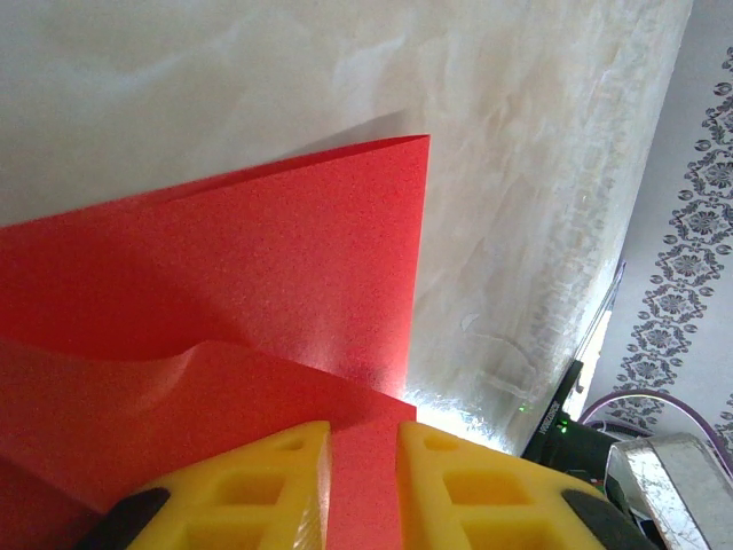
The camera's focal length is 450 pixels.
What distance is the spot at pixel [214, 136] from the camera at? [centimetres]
5.8 centimetres

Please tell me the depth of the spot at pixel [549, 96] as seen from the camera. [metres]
0.162 metres

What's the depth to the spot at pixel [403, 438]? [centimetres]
8.2 centimetres

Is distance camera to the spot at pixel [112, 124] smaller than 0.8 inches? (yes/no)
no

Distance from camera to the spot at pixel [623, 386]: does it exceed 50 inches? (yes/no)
no

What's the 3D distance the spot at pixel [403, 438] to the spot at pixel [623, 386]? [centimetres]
74.7 centimetres

